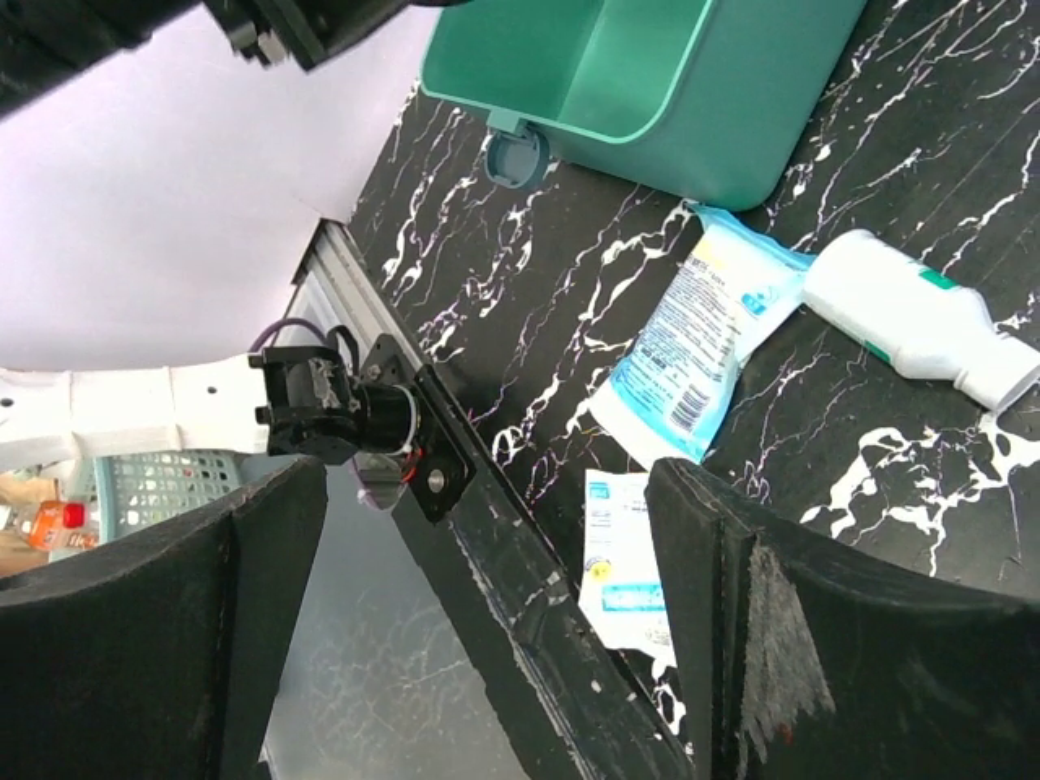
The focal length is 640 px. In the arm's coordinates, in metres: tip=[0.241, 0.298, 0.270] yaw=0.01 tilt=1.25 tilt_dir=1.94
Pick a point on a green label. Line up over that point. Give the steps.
Green label: at (930, 275)
Going straight down, the gripper lands at: (852, 504)
Offset right in the image ≈ 0.055 m
Offset up in the image ≈ 0.095 m
Image right, in the arm's axes = (cos(yaw), sin(yaw)) = (cos(0.01), sin(0.01)) = (1.000, 0.010)
Image up, in the arm's axes = (-sin(yaw), cos(yaw)) = (-0.010, 1.000)
Move = offset right * image right + offset up * image up = 0.055 * (1.000, 0.010) + 0.095 * (-0.010, 1.000) = (0.054, 0.096) m
Target = tip + move = (0.241, 0.298) + (0.054, 0.096) = (0.295, 0.394) m
Distance to move = sqrt(0.054^2 + 0.096^2) = 0.110 m
Lined up to begin with (within 0.02 m)? 0.110 >= 0.02, so no
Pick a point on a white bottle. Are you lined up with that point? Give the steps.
White bottle: at (915, 317)
Going straight down, the gripper lands at: (852, 504)
Offset right in the image ≈ 0.048 m
Offset up in the image ≈ 0.076 m
Image right, in the arm's axes = (cos(yaw), sin(yaw)) = (cos(0.01), sin(0.01)) = (1.000, 0.010)
Image up, in the arm's axes = (-sin(yaw), cos(yaw)) = (-0.010, 1.000)
Move = offset right * image right + offset up * image up = 0.048 * (1.000, 0.010) + 0.076 * (-0.010, 1.000) = (0.047, 0.076) m
Target = tip + move = (0.241, 0.298) + (0.047, 0.076) = (0.288, 0.374) m
Distance to move = sqrt(0.047^2 + 0.076^2) = 0.089 m
Lined up (within 0.02 m)? 0.089 >= 0.02, so no
